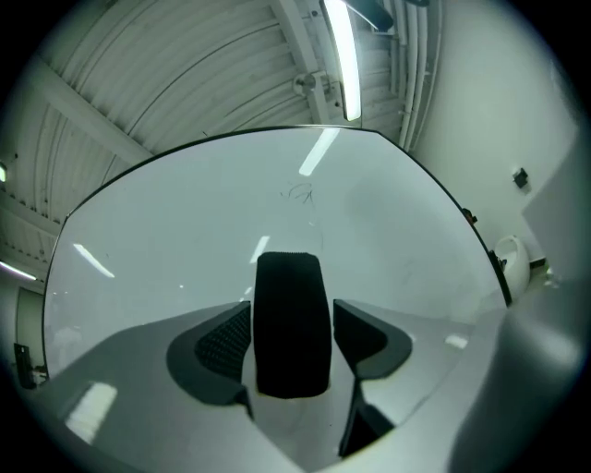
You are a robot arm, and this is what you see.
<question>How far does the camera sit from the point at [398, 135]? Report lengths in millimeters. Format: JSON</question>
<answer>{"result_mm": 1643}</answer>
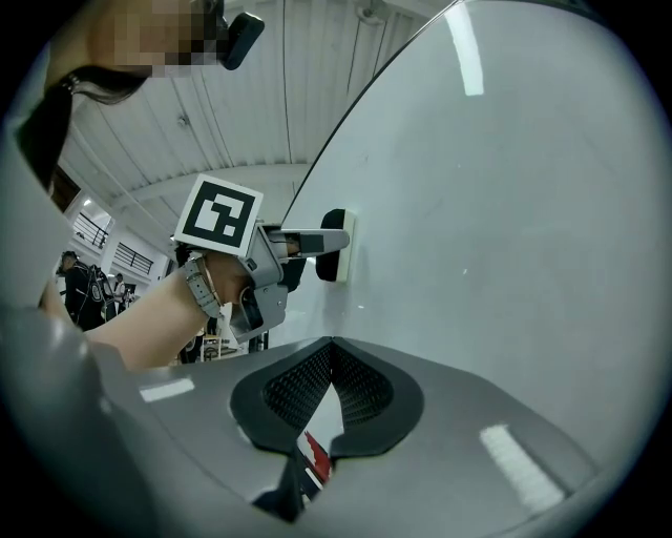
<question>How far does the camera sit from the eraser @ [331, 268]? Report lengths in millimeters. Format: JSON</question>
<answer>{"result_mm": 209}</answer>
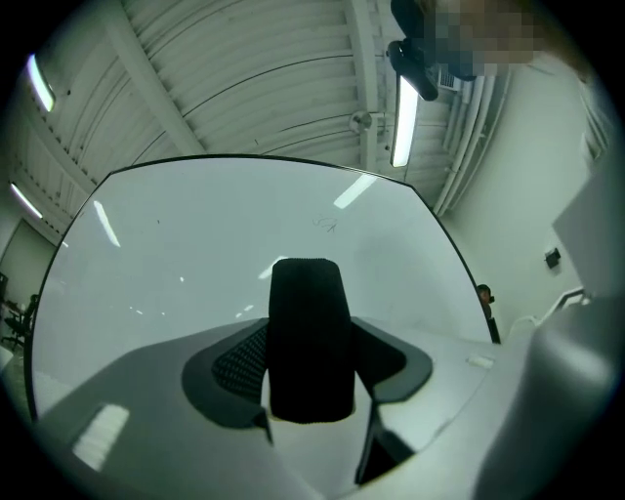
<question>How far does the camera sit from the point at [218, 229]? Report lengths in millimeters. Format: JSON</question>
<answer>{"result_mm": 191}</answer>
